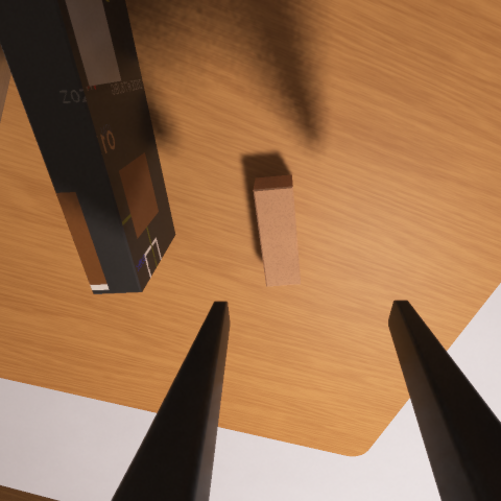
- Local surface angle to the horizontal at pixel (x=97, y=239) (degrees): 0
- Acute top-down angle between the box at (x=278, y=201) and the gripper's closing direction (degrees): 84
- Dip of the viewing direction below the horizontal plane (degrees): 61
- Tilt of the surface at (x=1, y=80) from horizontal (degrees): 90
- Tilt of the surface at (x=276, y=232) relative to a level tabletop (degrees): 0
